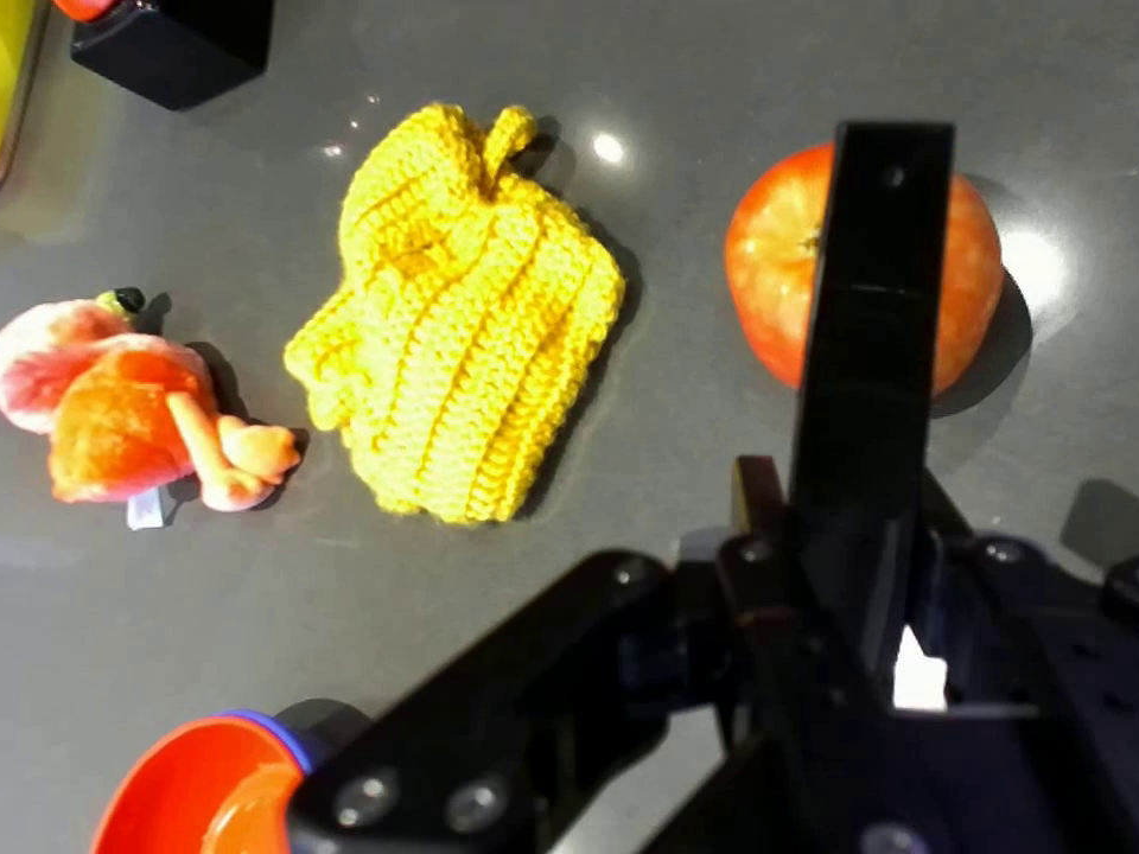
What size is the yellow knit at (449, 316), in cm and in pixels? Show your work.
Actual size ≈ 16.3 cm
Edge pixels: (366, 481), (520, 177)
Size in pixels = √((520 − 366)² + (481 − 177)²) = 341 px
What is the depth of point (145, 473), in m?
0.476
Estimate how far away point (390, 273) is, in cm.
39.0
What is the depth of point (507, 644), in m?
0.104
